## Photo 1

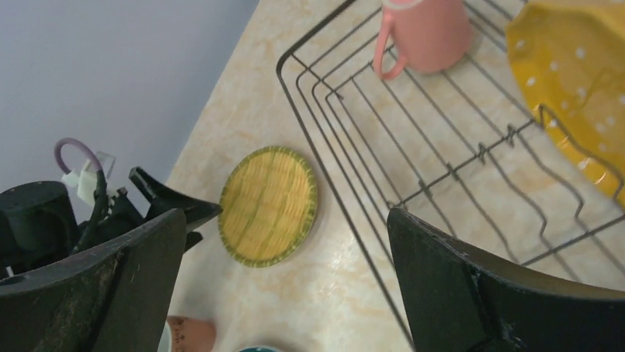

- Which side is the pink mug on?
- right
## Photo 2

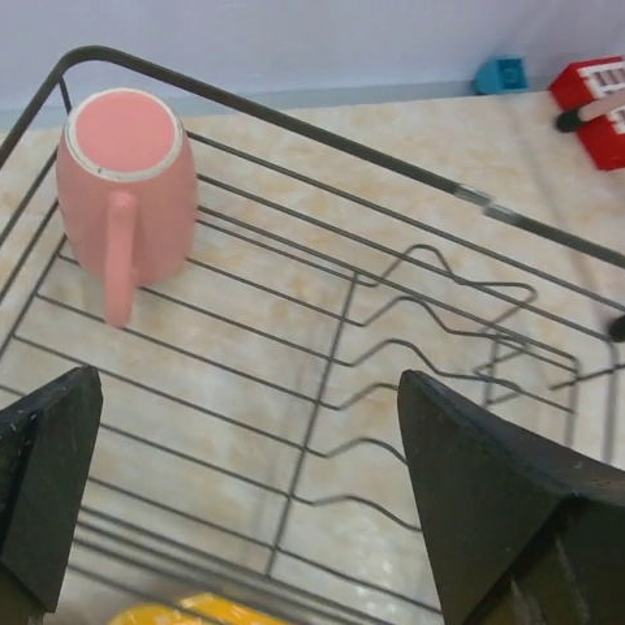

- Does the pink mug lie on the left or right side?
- left
